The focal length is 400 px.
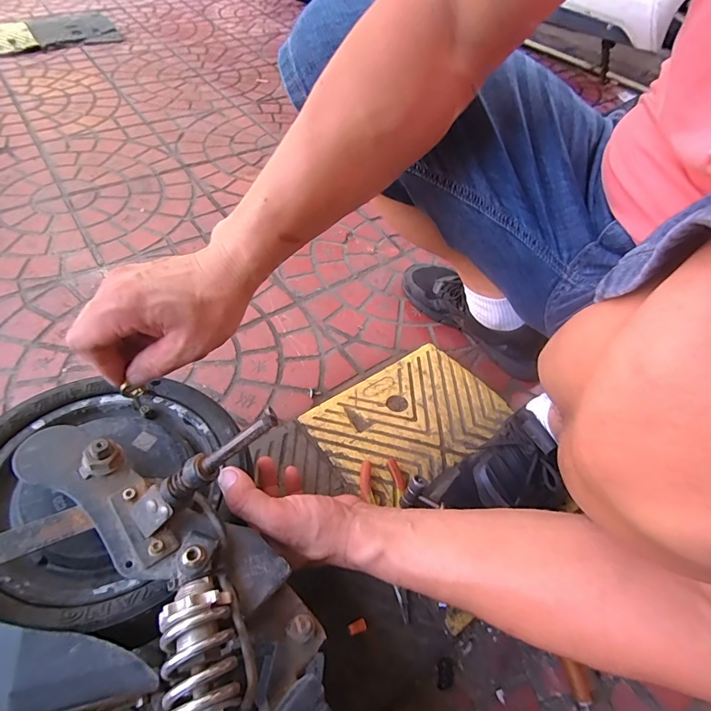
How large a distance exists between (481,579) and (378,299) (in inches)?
20.07

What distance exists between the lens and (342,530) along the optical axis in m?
0.325

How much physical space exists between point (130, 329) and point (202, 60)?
143.5cm

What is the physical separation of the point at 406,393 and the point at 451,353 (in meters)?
0.127

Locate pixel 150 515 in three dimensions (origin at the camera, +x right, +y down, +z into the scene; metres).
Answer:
(-0.142, 0.110, 0.276)

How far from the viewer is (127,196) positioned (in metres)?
0.835

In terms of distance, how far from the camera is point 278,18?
1.640 meters

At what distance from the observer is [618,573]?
25.1cm

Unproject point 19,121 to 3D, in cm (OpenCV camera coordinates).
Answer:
(-82.8, -57.7, 98.7)

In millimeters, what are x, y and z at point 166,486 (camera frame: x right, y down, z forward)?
(-128, 89, 271)

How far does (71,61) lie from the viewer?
4.033 feet

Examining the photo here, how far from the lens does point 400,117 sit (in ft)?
0.942

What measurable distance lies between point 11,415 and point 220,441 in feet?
0.553

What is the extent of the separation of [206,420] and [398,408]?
0.866 feet

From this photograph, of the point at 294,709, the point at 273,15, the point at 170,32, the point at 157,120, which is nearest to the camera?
the point at 294,709

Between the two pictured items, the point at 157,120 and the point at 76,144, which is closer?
the point at 76,144

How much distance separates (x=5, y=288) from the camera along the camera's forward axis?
658mm

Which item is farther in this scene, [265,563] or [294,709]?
[265,563]

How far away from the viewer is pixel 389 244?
0.803 m

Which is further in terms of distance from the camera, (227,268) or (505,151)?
(505,151)

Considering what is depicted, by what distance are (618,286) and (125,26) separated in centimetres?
196.3

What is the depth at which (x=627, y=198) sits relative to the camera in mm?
309

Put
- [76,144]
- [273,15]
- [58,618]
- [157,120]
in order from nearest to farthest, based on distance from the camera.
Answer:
[58,618], [76,144], [157,120], [273,15]
